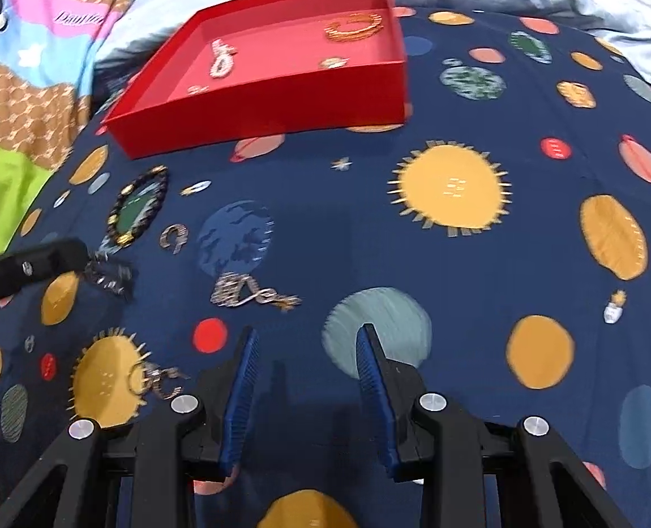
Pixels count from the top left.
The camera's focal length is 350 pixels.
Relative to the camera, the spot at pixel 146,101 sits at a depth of twenty-eight centimetres.
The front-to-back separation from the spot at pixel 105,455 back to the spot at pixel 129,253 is sixteen centimetres.
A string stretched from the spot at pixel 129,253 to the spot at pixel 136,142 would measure ten centimetres.
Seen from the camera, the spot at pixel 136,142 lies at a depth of twenty-five centimetres.
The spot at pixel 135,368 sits eighteen centimetres from the camera.
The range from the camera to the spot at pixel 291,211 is twenty-one centimetres.
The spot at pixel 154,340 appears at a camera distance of eighteen centimetres.
